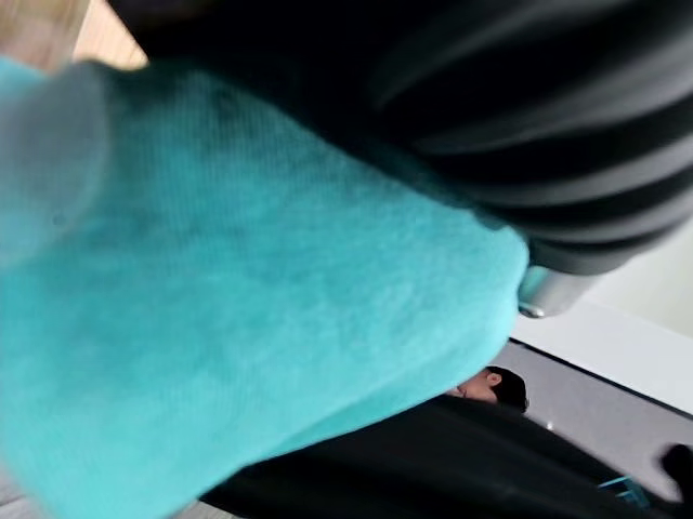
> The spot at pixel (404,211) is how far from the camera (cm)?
7.6cm.
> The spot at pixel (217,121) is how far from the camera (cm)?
6.2cm.
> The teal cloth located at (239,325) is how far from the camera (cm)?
7.3cm.
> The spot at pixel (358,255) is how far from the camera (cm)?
7.6cm.
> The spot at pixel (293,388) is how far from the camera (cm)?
8.4cm.
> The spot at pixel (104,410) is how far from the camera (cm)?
6.7cm.
